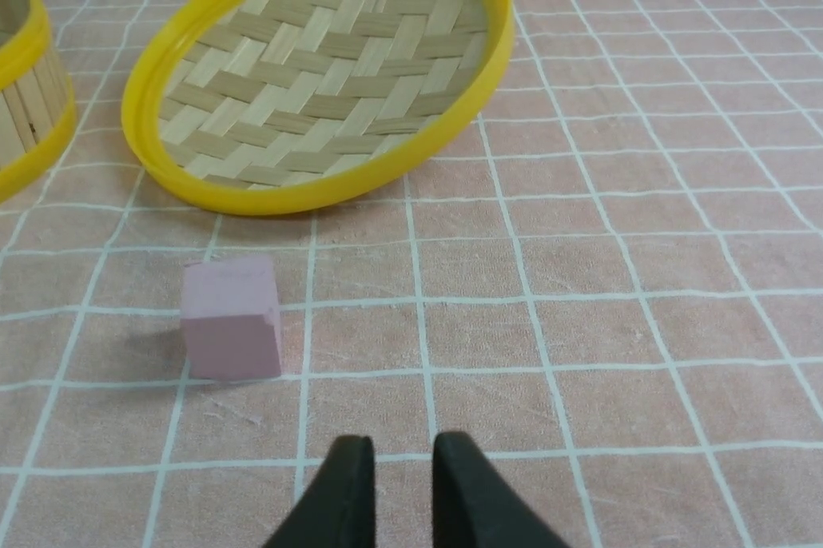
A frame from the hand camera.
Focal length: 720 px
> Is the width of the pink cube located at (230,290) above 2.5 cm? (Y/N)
Y
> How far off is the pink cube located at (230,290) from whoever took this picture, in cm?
27.4
